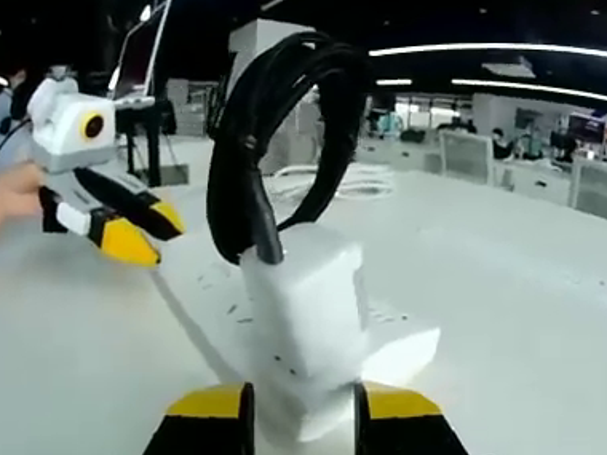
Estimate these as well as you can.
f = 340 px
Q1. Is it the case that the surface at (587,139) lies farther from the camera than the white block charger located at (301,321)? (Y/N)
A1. Y

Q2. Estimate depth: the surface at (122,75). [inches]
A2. I'd say 28.8 in.

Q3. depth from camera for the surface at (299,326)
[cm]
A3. Its depth is about 10.4 cm.

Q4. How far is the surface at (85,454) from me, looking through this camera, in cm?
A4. It's roughly 8.9 cm from the lens.

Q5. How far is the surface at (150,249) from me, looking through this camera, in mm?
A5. Maybe 236 mm.

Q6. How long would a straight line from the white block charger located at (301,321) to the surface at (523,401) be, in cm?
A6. roughly 12.8 cm

